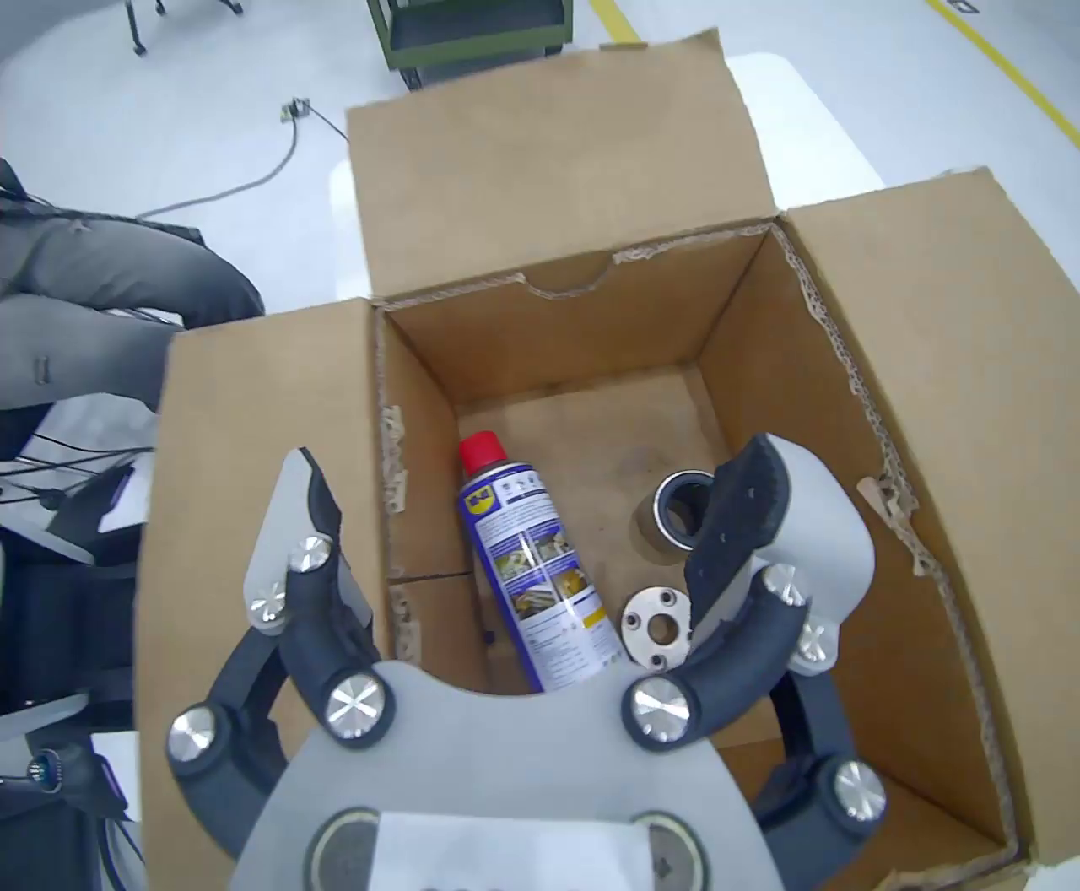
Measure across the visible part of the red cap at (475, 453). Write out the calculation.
Actual span: about 3.2 cm
Edges: (461, 460), (499, 442)
Span in the image = sqrt((499 - 461)^2 + (460 - 442)^2) = 42 px
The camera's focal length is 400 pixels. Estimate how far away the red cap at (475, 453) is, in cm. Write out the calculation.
Distance = focal length * actual span / span in the image = 400 * 3.2 / 42 = 30.5 cm
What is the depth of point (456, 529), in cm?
29.1
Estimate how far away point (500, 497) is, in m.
0.274
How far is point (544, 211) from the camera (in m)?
0.219
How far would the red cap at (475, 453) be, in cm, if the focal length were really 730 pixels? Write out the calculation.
Distance = focal length * actual span / span in the image = 730 * 3.2 / 42 = 55.6 cm
